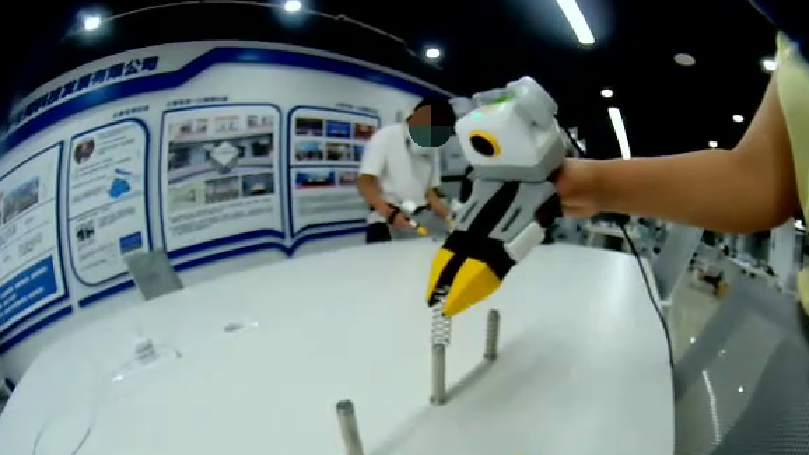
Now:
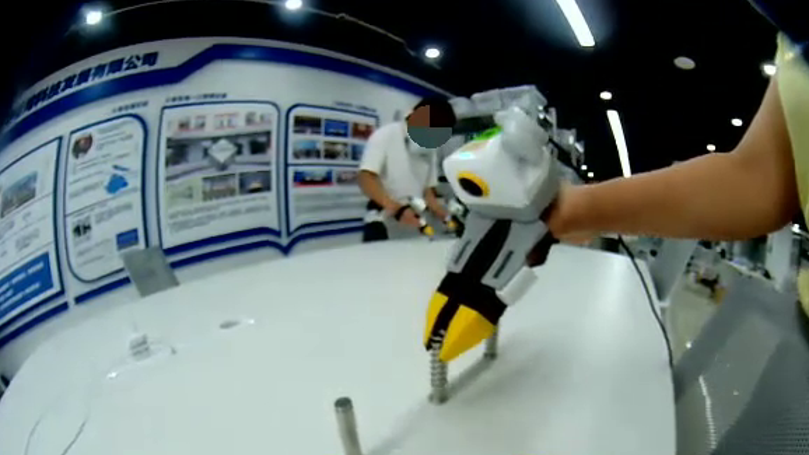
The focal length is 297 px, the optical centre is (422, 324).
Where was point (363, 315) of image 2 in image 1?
[365, 317]
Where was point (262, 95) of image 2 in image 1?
[263, 98]
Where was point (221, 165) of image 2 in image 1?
[224, 168]
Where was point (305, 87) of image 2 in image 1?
[306, 89]
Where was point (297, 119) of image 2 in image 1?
[299, 121]
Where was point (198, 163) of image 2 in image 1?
[200, 166]
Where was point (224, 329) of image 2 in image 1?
[228, 332]
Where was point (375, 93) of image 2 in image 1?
[376, 93]
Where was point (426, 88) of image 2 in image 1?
[426, 88]
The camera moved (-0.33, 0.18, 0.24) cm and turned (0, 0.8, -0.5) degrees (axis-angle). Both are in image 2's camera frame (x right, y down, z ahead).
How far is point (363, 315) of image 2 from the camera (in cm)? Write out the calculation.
Same point in image 1: (365, 317)
Lens distortion: small
With the camera's turn undone = (365, 317) rotated by (0, -0.8, 0.5) degrees = (361, 316)
Shift in x = 361 - 363 = -2 px, too small to triangulate
Estimated depth: about 46.4 cm
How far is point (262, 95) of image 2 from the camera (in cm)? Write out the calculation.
Same point in image 1: (263, 98)
Lens distortion: too large to triangulate
Estimated depth: about 146.3 cm
